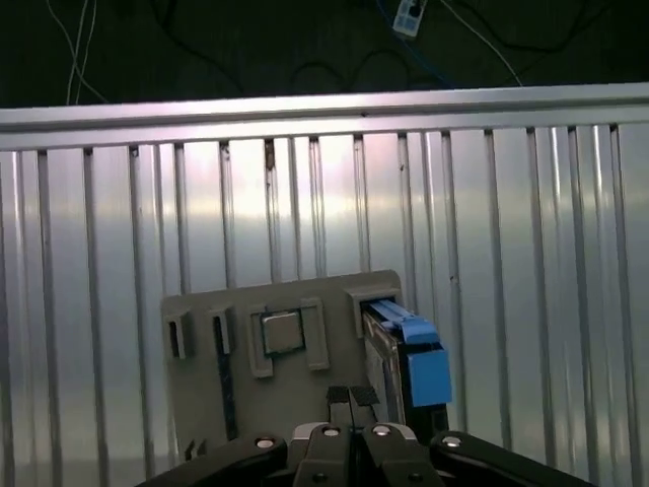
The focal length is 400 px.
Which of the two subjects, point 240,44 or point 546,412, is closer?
point 546,412

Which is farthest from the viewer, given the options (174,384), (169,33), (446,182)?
(169,33)

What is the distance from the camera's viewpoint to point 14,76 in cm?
119.0

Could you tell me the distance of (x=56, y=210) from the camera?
350mm

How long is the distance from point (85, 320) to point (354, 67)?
43.02 inches

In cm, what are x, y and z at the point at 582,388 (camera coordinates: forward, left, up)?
(36.4, -23.8, -12.7)

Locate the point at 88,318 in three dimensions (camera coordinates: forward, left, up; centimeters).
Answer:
(34.9, 20.5, -6.0)

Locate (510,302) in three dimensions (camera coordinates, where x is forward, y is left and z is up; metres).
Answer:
(0.363, -0.170, -0.048)

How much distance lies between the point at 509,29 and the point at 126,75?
1.174 meters

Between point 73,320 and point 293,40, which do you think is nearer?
point 73,320

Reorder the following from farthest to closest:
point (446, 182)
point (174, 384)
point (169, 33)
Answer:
point (169, 33) → point (446, 182) → point (174, 384)

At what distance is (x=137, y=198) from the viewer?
35.7cm

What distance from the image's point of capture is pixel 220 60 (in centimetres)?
119.8

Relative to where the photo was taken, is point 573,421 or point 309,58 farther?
point 309,58

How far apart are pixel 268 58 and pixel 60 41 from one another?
62.8cm

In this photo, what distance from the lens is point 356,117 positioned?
1.189 ft

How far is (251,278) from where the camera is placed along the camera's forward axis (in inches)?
13.94

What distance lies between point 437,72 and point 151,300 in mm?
1150

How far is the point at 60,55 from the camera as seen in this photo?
119.3 cm

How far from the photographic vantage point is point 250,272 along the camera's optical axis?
13.96 inches

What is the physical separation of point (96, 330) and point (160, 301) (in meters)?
0.062

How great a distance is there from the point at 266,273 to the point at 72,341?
179mm

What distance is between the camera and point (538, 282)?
0.365 m
